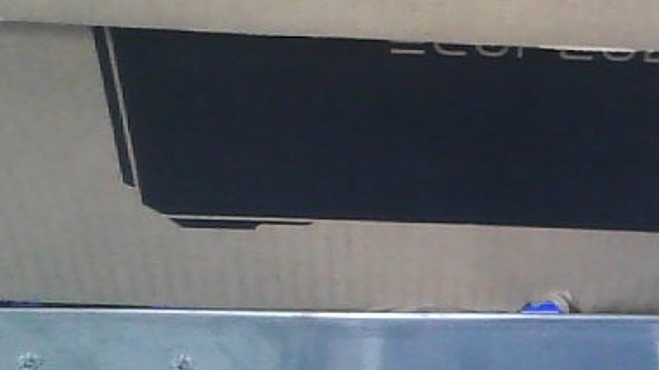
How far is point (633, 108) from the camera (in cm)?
25.6
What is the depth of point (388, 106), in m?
0.26
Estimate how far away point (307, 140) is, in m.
0.26
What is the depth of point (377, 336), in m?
0.30
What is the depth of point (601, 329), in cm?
29.8
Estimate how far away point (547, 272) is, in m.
0.29
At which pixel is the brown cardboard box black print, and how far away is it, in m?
(173, 37), 0.245 m
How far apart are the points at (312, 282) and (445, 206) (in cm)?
5.8
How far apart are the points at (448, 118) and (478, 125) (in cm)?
0.9
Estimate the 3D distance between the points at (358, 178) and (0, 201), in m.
0.12
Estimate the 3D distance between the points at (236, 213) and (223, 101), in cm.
4.4
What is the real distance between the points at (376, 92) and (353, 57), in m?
0.01
